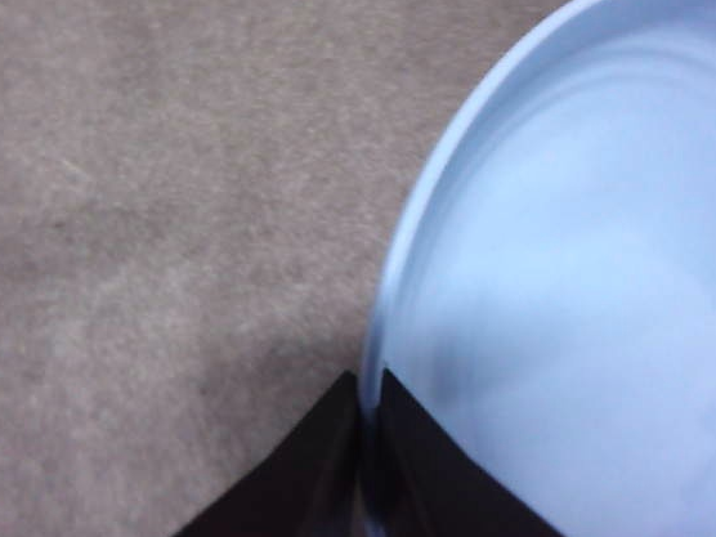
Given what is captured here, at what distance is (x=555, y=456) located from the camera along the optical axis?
0.152 meters

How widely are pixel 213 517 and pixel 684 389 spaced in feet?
0.476

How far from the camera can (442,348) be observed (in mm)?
138

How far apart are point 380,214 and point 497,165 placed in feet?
0.125

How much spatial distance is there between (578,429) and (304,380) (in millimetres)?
74

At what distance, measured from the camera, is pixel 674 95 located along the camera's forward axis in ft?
0.502

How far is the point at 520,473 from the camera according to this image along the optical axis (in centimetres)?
14.8

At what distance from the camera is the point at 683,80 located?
153 millimetres

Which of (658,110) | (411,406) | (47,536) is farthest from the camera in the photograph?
(658,110)

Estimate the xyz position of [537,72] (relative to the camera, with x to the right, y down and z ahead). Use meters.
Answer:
(0.041, -0.044, 0.130)

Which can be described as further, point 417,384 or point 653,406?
point 653,406

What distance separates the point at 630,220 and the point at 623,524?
8.2cm

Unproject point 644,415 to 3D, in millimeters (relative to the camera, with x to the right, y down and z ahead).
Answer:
(79, 41, 162)

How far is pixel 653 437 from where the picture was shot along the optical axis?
16.3 cm

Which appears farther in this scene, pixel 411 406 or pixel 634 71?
pixel 634 71

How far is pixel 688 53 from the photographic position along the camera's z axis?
0.149m

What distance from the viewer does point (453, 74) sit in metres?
0.177

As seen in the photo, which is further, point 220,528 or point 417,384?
point 417,384

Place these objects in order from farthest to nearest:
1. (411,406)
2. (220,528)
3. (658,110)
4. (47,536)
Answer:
(658,110) > (47,536) > (411,406) > (220,528)

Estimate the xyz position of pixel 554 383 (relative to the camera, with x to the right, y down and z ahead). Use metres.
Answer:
(0.051, 0.030, 0.152)

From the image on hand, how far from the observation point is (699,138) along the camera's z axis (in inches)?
6.30

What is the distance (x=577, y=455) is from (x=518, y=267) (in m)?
0.053

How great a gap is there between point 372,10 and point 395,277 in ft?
0.331
